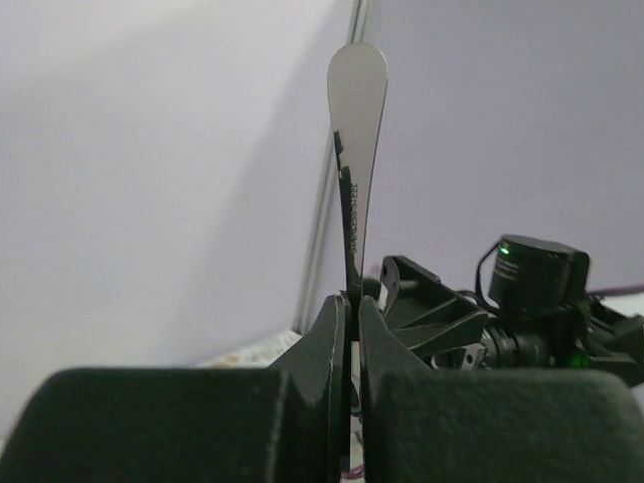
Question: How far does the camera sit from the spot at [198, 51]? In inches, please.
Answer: 26.2 in.

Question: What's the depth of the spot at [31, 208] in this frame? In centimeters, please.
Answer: 54.5 cm.

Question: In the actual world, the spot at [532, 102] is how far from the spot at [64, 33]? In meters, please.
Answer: 0.732 m.

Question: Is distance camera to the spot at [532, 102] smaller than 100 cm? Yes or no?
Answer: Yes.

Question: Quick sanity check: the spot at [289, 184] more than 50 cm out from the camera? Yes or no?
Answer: Yes.

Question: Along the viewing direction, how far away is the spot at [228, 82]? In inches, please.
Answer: 28.7 in.

